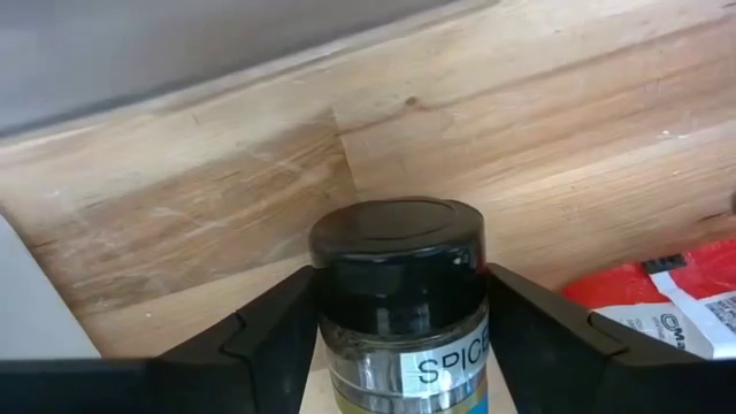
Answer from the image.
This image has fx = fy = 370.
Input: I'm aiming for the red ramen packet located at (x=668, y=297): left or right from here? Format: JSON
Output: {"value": "right"}
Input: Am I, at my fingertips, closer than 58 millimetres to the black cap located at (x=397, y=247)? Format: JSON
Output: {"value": true}
